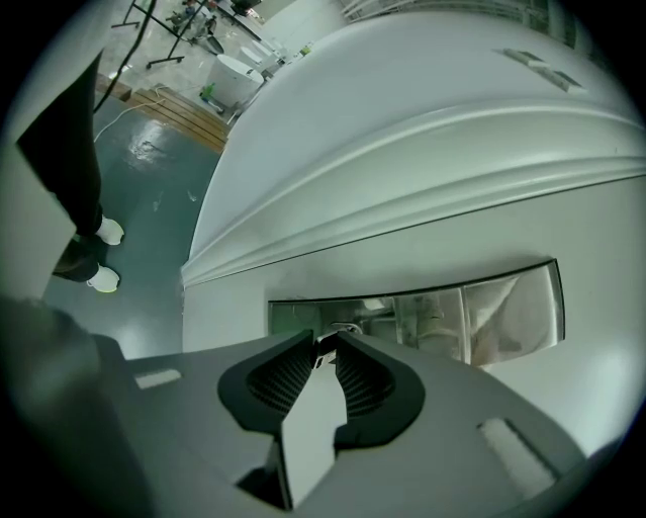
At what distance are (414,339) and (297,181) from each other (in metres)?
0.23

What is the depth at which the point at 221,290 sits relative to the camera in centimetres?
32.3

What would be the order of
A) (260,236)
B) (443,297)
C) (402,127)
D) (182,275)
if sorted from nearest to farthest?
(443,297) → (402,127) → (260,236) → (182,275)

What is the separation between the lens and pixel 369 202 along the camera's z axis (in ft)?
0.48

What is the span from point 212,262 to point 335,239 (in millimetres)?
377

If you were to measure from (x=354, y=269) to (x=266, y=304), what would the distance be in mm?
144

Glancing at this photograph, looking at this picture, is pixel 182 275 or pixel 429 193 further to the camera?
pixel 182 275

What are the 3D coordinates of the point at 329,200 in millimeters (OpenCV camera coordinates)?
(7, -69, 174)

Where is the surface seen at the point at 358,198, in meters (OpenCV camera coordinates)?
(0.038, -0.064, 0.153)

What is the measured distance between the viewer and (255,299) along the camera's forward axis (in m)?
0.23

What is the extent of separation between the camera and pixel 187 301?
0.56 meters

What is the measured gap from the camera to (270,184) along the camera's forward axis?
0.909 feet

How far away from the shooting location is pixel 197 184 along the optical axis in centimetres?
72.4

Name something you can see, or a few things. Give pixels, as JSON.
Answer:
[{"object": "key", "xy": [328, 349]}]

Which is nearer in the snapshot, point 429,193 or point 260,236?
point 429,193

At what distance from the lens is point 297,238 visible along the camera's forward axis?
0.659ft

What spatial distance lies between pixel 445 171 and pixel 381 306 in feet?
0.44

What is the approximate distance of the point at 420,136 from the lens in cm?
11.1
